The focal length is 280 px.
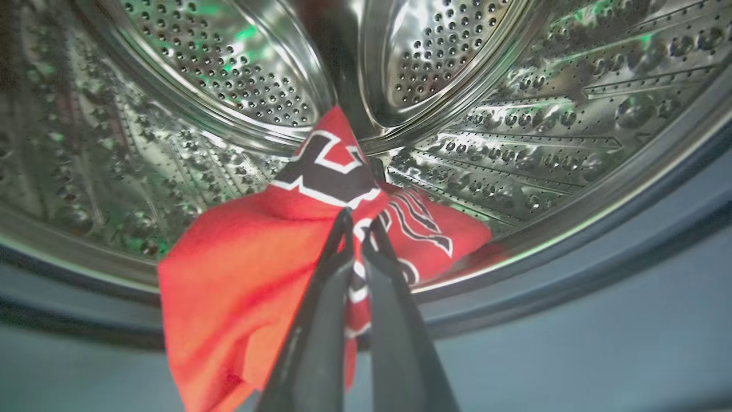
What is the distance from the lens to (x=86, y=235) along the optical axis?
0.150 m

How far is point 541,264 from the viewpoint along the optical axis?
0.166 m

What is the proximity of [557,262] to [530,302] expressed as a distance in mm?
28

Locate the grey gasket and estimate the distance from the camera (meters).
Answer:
(600,286), 0.136 meters

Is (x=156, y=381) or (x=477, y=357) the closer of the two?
(x=156, y=381)

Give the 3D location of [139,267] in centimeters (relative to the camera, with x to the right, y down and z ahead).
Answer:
(-13.1, 4.0, 16.1)

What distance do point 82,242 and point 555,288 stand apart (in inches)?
10.18

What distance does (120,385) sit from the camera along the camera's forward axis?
0.404 ft

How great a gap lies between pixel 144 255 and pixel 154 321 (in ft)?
0.136

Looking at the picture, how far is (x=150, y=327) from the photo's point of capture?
149 millimetres

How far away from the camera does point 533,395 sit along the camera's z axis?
0.443 ft

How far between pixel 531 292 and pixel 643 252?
5.7 cm

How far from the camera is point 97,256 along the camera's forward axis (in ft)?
0.483

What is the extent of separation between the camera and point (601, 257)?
142mm

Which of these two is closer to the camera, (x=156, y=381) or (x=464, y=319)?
(x=156, y=381)

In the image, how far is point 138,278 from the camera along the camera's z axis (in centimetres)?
15.8

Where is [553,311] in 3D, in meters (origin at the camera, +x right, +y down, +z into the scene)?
(0.102, 0.060, 0.147)

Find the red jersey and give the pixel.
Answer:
(246, 269)

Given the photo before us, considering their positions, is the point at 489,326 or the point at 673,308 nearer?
the point at 673,308
